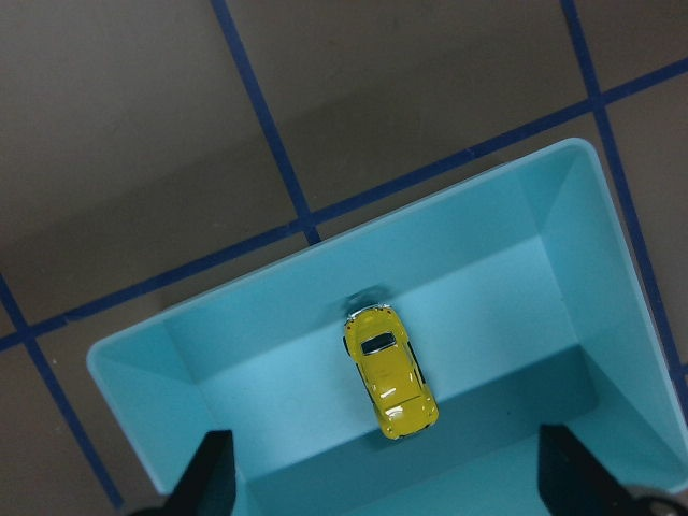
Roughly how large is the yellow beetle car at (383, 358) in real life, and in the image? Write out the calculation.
Actual size ≈ 10.0 cm
Opposite edges: (362, 309), (416, 431)
Size in the image = √((416 − 362)² + (431 − 309)²) = 133 px
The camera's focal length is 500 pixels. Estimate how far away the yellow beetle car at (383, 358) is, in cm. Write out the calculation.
Depth = focal length × actual size / size in the image = 500 × 10.0 / 133 = 37.6 cm
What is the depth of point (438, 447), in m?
0.41
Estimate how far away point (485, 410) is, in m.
0.41
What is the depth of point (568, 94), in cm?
37.3
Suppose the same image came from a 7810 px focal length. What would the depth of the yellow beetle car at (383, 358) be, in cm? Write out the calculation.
Depth = focal length × actual size / size in the image = 7810 × 10.0 / 133 = 587.2 cm
